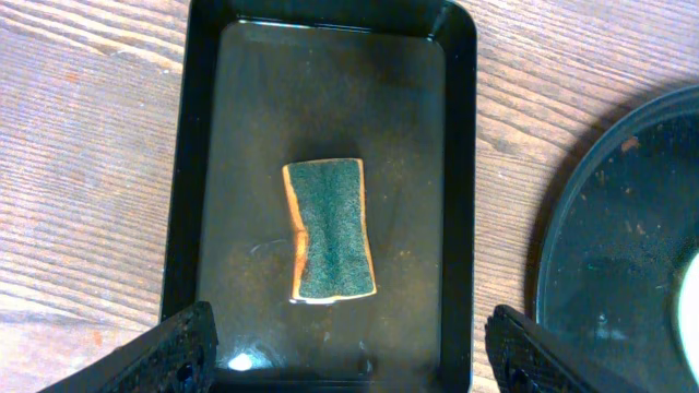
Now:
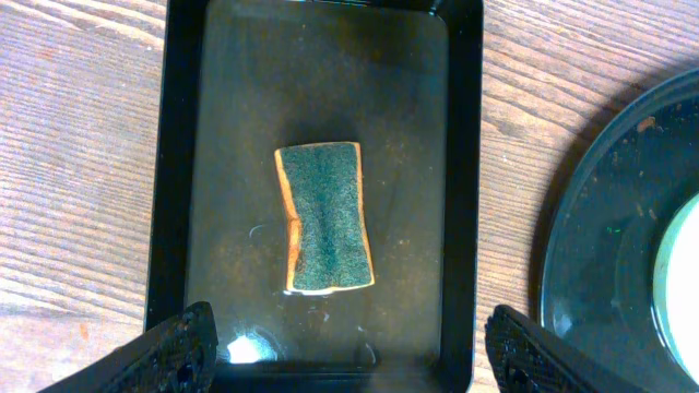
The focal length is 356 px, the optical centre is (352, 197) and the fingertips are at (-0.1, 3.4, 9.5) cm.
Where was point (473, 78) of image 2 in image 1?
[468, 99]
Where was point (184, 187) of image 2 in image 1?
[196, 200]
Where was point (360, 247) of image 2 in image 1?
[363, 257]
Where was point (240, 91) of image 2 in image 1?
[251, 111]
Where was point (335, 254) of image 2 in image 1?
[339, 264]
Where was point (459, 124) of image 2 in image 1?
[455, 142]
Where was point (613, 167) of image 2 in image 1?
[600, 185]
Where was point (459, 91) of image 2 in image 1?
[455, 111]
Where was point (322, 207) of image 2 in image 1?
[327, 219]
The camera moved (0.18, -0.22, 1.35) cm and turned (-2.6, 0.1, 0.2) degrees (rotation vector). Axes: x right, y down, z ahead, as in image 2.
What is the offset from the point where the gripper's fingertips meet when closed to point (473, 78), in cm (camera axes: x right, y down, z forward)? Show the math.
Same point in image 1: (468, 99)
Lens distortion: small
With the camera's turn undone = (468, 99) rotated by (2.6, -0.1, -0.2) degrees = (469, 81)
Parallax in x = 469 − 473 = -4 px, too small to triangulate
Estimated depth ≈ 23.0 cm
Right of the camera = (x − centre x) × depth ÷ focal length = (473 − 352) × 23.0 ÷ 356 = 7.8 cm
Down from the camera = (y − centre y) × depth ÷ focal length = (78 − 197) × 23.0 ÷ 356 = -7.7 cm
Offset = (right, down, depth) − fingertips = (7.8, -7.7, 23.0) − (-0.1, 3.4, 9.5) = (7.9, -11.1, 13.5) cm
Between the fingers? no
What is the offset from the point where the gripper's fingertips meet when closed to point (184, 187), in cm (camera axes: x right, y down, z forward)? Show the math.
Same point in image 1: (196, 200)
Lens distortion: small, but the parallax is too slight for a reliable depth
Estimated depth ≈ 22.6 cm
Right of the camera = (x − centre x) × depth ÷ focal length = (184 − 352) × 22.6 ÷ 356 = -10.7 cm
Down from the camera = (y − centre y) × depth ÷ focal length = (187 − 197) × 22.6 ÷ 356 = -0.6 cm
Offset = (right, down, depth) − fingertips = (-10.7, -0.6, 22.6) − (-0.1, 3.4, 9.5) = (-10.6, -4.0, 13.1) cm
Between the fingers? no
